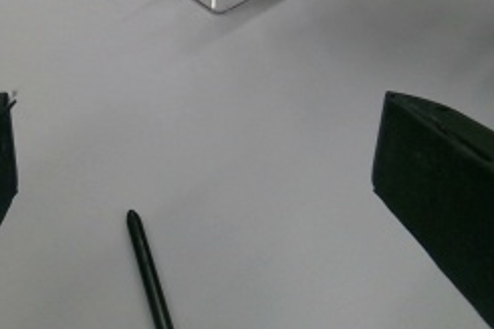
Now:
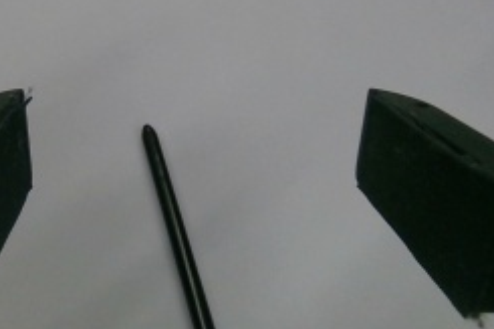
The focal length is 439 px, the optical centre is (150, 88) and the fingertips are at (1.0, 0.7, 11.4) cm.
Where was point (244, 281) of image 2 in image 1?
out of view
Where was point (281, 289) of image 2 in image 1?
out of view
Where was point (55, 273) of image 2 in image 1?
out of view
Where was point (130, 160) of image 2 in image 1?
[113, 243]
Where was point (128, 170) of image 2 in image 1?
[113, 255]
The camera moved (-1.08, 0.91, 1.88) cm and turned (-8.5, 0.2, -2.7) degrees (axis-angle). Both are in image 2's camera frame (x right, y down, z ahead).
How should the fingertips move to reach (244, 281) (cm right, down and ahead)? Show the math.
Same point in image 1: out of view, so can't triangulate
Estimated depth ~ 16.4 cm
Right of the camera = (x - centre x) * depth / focal length = (244 - 150) * 16.4 / 439 = 3.5 cm
Down from the camera = (y - centre y) * depth / focal length = (281 - 88) * 16.4 / 439 = 7.2 cm
Offset = (right, down, depth) - fingertips = (3.5, 7.2, 16.4) - (1.0, 0.7, 11.4) = (2.5, 6.5, 5.0) cm
Between the fingers? no
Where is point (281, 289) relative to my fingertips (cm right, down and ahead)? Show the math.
Same point in image 1: out of view, so can't triangulate
Estimated depth ~ 16.2 cm
Right of the camera = (x - centre x) * depth / focal length = (281 - 150) * 16.2 / 439 = 4.8 cm
Down from the camera = (y - centre y) * depth / focal length = (289 - 88) * 16.2 / 439 = 7.4 cm
Offset = (right, down, depth) - fingertips = (4.8, 7.4, 16.2) - (1.0, 0.7, 11.4) = (3.8, 6.7, 4.8) cm
Between the fingers? no
